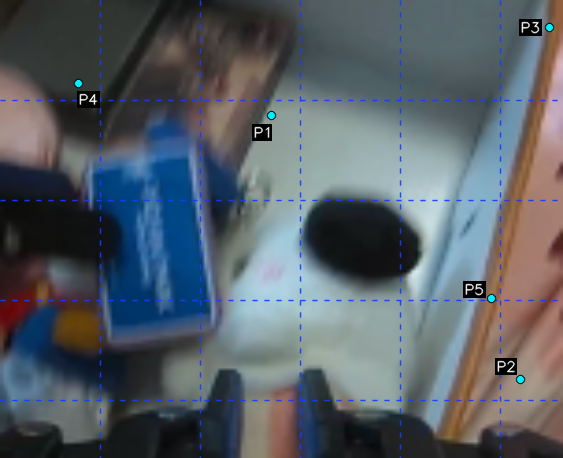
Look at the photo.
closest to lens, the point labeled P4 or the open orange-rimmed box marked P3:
the open orange-rimmed box marked P3
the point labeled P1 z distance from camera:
290 mm
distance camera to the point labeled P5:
145 mm
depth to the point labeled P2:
228 mm
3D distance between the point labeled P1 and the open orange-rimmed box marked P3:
145 mm
